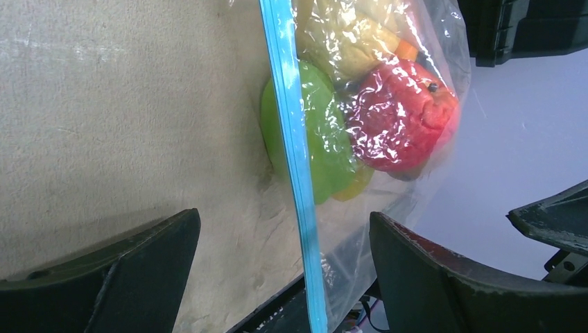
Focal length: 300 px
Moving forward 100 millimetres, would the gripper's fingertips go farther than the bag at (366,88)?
Yes.
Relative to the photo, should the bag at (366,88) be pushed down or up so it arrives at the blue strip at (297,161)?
Down.
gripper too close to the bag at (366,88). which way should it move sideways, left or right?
Left.
